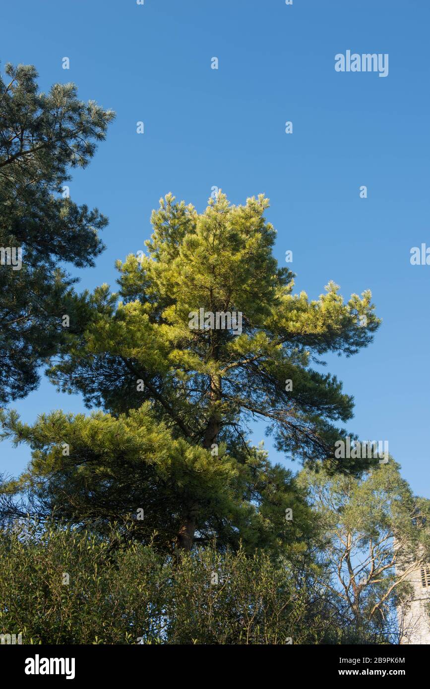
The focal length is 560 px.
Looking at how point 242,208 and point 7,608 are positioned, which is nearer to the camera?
point 7,608

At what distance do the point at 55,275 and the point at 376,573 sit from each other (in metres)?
23.0

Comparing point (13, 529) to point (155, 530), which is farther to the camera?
point (155, 530)

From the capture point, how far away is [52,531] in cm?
937

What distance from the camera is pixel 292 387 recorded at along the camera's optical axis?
15.9 m

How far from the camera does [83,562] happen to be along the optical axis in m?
8.61

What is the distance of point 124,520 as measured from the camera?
41.7 feet

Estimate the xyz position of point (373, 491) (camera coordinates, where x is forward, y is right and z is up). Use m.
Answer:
(30.16, 8.54, -7.96)

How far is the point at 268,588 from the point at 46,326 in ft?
26.5

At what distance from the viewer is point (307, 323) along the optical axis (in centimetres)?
1623

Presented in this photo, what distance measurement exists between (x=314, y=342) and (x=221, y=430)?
13.0ft

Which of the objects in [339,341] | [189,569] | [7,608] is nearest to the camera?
[7,608]

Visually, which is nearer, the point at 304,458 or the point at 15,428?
the point at 15,428

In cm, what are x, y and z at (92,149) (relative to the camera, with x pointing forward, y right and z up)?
(1423, -313, 497)

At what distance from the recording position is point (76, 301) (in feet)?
48.7

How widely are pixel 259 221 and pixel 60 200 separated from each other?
592 centimetres

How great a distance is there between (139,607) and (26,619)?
1487mm

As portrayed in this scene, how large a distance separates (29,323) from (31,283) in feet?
3.18

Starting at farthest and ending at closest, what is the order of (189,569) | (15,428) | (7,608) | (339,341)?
(339,341) → (15,428) → (189,569) → (7,608)

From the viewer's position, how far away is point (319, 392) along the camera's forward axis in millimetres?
15875

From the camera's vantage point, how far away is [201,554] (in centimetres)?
916

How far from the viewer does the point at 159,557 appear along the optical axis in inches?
374

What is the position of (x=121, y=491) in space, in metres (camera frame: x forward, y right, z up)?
(13.20, -2.20, -3.47)
